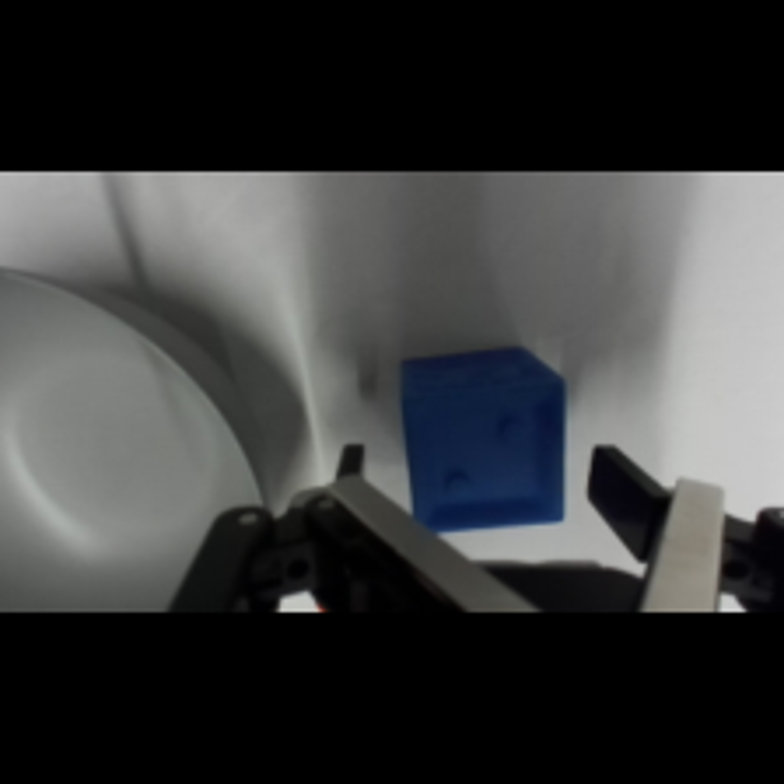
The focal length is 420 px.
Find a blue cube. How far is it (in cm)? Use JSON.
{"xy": [484, 435], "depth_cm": 14.0}
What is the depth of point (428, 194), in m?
0.161
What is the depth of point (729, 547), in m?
0.100
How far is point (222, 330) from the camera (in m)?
0.177
